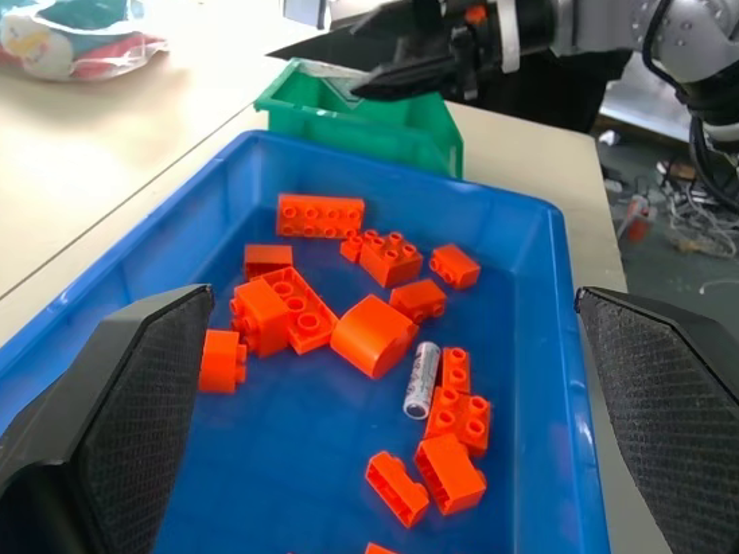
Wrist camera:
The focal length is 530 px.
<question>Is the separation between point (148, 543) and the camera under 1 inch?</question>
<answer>no</answer>
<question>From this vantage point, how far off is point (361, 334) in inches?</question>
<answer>about 10.8 inches</answer>
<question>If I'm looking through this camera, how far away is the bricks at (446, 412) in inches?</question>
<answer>about 10.1 inches</answer>
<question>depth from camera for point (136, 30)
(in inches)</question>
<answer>about 20.7 inches</answer>
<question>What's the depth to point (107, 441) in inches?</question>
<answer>about 2.4 inches</answer>
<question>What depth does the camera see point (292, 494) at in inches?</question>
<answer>about 8.9 inches</answer>
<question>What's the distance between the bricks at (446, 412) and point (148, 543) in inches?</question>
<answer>about 7.9 inches</answer>
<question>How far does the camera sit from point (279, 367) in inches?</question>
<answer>about 10.9 inches</answer>
